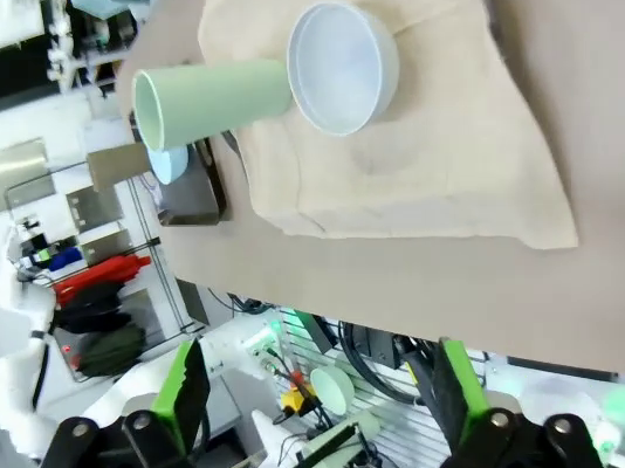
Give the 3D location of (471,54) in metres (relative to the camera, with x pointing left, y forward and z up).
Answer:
(-0.116, 0.278, 0.132)

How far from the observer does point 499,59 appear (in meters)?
0.244

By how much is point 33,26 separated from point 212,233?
2874mm

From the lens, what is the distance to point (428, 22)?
0.295 metres

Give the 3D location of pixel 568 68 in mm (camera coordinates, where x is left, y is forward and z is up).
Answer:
(-169, 232, 110)

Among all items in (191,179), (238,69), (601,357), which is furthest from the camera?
(191,179)

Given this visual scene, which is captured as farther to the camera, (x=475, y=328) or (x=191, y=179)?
(x=191, y=179)

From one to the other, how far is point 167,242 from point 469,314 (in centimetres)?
90.0

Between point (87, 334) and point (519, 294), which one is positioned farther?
point (87, 334)

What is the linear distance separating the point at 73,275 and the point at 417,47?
414.7 cm

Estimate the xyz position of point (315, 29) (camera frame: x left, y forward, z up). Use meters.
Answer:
(-0.002, 0.351, 0.182)

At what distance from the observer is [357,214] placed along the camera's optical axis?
1.402 feet

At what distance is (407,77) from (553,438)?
11.83 inches

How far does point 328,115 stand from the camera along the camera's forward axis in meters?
0.374

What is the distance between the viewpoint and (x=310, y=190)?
47.5 cm

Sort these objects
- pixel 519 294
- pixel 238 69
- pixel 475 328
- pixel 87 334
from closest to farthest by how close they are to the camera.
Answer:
pixel 519 294
pixel 475 328
pixel 238 69
pixel 87 334

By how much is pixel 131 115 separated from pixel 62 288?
3.345 meters

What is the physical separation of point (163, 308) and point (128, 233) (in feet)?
2.926

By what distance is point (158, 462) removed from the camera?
0.089 meters

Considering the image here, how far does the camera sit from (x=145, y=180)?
39.86 inches

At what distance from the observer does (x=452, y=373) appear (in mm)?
129

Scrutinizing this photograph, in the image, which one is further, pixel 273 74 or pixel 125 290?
pixel 125 290

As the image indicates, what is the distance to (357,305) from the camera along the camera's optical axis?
0.512 metres
